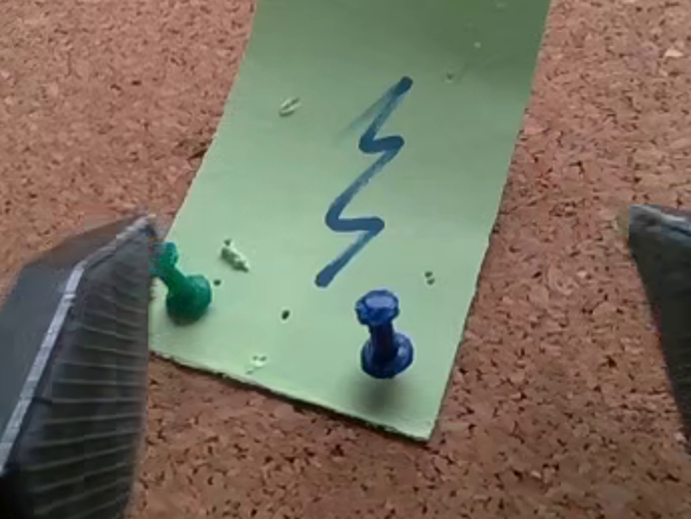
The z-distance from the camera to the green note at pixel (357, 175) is 13.1 cm.
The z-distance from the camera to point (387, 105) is 13.3 cm.
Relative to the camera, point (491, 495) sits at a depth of 10.4 cm.
